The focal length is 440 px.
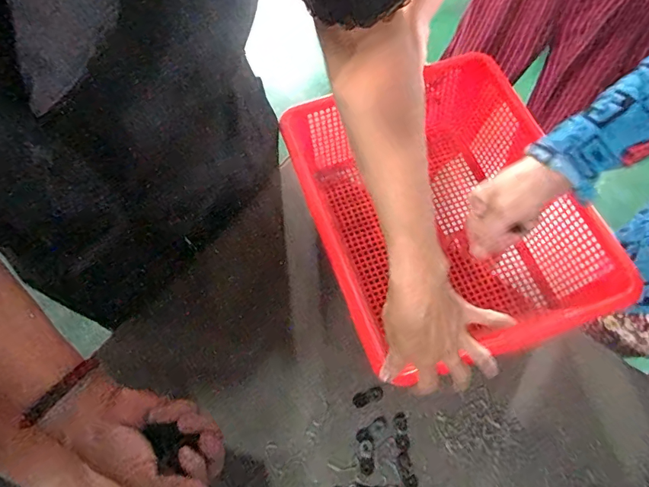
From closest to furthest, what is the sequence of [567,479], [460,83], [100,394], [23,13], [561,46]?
[23,13] < [100,394] < [567,479] < [460,83] < [561,46]

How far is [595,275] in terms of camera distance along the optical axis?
519mm

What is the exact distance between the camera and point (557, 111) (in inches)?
31.63

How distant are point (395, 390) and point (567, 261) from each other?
0.900 feet

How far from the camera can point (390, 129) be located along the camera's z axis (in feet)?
1.127

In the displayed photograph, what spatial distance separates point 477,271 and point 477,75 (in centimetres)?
27.1

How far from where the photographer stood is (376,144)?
0.348 meters

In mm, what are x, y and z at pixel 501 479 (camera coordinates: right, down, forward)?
(207, 275, 512)

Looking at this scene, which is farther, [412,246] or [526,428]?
[526,428]

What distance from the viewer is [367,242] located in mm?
635

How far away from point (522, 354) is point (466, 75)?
1.276ft

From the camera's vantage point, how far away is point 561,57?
0.760 meters

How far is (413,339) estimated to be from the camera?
1.267 feet

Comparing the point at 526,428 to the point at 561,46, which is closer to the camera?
the point at 526,428

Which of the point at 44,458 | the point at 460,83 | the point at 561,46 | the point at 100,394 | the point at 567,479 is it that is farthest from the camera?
the point at 561,46

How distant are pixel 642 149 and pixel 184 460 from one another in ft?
1.483

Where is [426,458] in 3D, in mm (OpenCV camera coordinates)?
(122, 257, 523)

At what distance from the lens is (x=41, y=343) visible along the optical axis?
1.090ft

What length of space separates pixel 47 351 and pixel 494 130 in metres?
0.580

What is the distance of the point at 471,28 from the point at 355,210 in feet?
1.570

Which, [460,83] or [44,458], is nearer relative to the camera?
[44,458]

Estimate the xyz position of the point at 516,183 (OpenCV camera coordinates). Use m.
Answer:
(0.170, -0.053, 0.387)

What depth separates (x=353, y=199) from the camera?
0.664m
